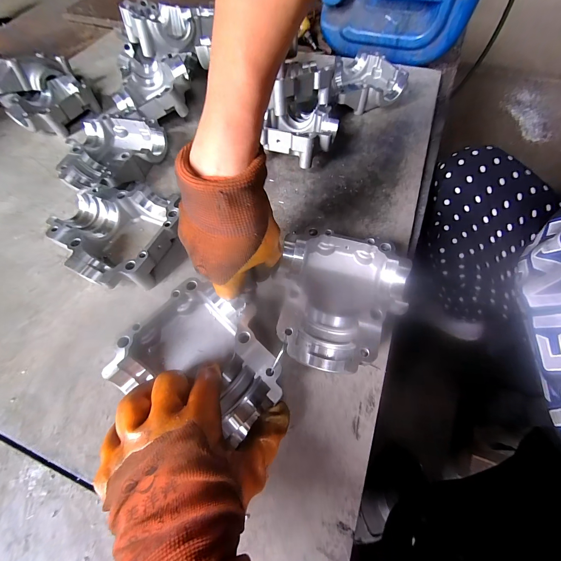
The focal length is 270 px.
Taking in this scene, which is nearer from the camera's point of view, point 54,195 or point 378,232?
point 378,232

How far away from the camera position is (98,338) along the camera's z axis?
297 millimetres

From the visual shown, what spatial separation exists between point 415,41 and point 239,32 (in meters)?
0.567

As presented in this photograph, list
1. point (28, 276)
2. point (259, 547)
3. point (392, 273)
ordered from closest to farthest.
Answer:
1. point (259, 547)
2. point (392, 273)
3. point (28, 276)

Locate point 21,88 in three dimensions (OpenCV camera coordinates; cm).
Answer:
(-46.2, -34.2, 47.5)

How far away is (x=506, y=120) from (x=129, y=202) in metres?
1.514

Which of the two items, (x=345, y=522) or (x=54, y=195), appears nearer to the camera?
(x=345, y=522)

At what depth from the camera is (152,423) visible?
0.184 metres

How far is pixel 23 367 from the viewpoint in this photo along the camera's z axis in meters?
0.285

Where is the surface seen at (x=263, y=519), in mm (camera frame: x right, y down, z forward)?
(-14, 196, 219)

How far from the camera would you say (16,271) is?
0.345 m

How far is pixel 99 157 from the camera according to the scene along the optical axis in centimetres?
42.7

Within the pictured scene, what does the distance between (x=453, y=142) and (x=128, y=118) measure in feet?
3.976

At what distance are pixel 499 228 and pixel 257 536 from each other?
471mm

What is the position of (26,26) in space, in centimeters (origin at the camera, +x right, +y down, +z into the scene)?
(-67.8, -67.7, 71.2)

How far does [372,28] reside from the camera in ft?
1.762

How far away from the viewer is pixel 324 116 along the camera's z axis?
1.320ft

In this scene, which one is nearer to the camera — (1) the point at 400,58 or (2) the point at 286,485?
(2) the point at 286,485

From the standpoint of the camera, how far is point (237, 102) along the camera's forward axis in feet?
0.549

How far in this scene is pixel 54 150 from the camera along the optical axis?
18.33 inches

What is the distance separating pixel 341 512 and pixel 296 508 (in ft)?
0.124

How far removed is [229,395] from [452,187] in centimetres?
42.6

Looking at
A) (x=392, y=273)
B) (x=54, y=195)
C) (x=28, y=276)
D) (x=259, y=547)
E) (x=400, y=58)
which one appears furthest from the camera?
(x=400, y=58)
